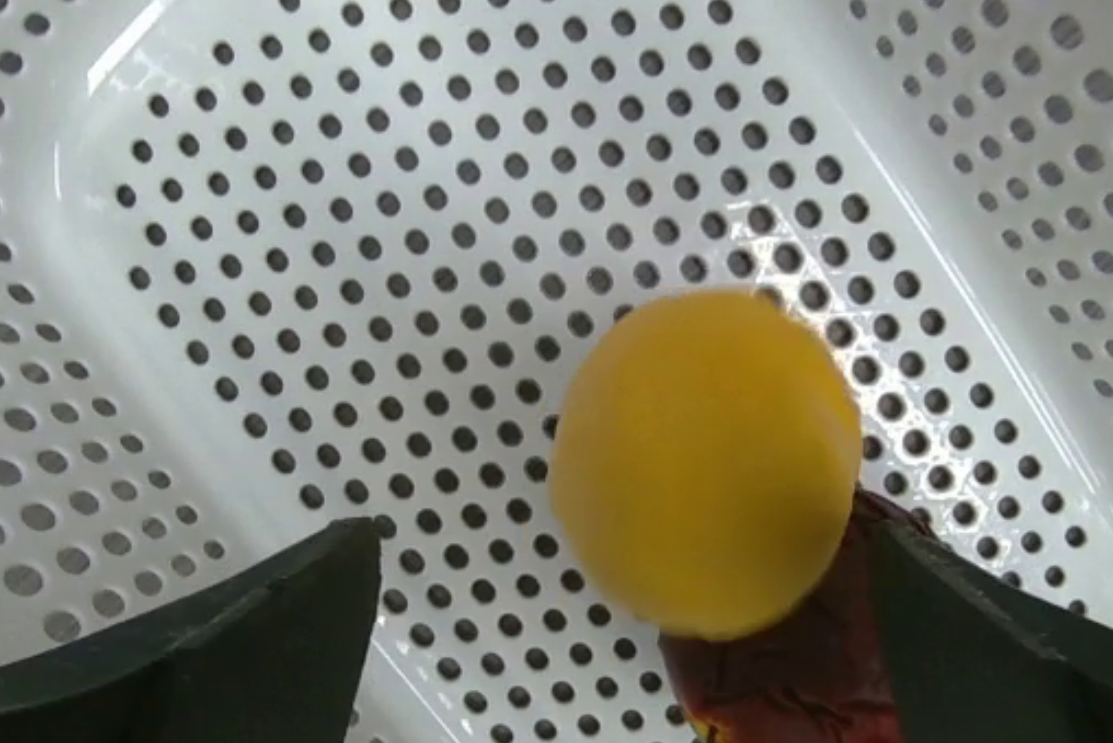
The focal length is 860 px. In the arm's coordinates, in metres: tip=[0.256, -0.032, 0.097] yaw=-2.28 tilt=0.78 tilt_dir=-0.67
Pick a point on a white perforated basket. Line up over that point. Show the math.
White perforated basket: pixel (299, 196)
Spot straight below the gripper: (635, 484)
Offset right in the picture ≈ -0.086 m
Offset up in the picture ≈ 0.074 m
Picture right, in the arm's axes = (cos(yaw), sin(yaw)) = (cos(-2.28), sin(-2.28)) = (-0.651, -0.759)
Picture up, in the arm's axes = (-sin(yaw), cos(yaw)) = (0.759, -0.651)
Move = offset right * picture right + offset up * picture up = -0.086 * (-0.651, -0.759) + 0.074 * (0.759, -0.651) = (0.112, 0.017) m
New position = tip + move = (0.256, -0.032) + (0.112, 0.017) = (0.368, -0.015) m
Distance to move = sqrt(0.112^2 + 0.017^2) = 0.113 m
Lined up before moving (within 0.02 m)? 0.113 >= 0.02, so no
